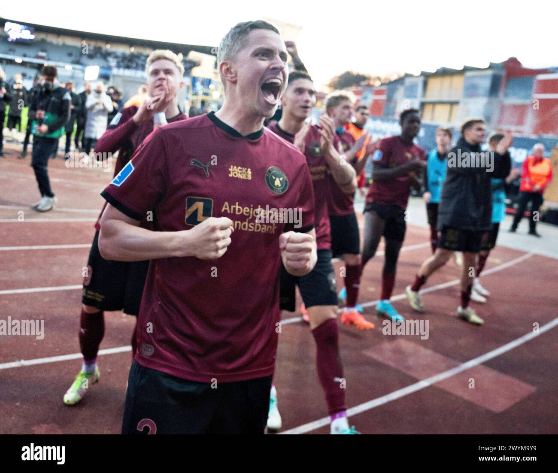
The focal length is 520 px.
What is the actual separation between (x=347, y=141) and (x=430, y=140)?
14.6 m

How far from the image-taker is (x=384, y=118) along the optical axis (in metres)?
21.0

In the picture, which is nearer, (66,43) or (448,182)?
(448,182)

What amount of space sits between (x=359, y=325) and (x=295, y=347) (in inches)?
40.3

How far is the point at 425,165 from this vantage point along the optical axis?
19.8 feet

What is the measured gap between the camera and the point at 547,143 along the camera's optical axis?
15.5 m

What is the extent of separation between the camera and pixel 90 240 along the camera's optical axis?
309 inches

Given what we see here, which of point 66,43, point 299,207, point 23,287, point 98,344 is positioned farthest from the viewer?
point 66,43

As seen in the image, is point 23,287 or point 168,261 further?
point 23,287

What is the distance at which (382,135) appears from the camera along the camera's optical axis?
20672 millimetres

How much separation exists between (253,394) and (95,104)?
14.2 metres

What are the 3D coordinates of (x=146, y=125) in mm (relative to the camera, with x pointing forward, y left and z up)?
(3426, 879, 734)

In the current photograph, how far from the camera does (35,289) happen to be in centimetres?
546

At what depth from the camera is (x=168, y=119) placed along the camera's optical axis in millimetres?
3434

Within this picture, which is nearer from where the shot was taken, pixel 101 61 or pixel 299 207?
pixel 299 207

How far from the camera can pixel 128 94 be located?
27312mm

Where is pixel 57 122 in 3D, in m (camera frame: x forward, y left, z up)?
(8.48, 3.62, 1.87)

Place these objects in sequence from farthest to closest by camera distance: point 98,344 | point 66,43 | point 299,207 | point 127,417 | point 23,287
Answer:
point 66,43, point 23,287, point 98,344, point 299,207, point 127,417

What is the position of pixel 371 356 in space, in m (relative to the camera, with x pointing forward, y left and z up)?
(5.04, -0.90, -1.17)

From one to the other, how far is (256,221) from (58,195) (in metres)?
9.90

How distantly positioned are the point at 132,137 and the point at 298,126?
1.22 metres

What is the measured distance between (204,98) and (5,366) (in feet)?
137
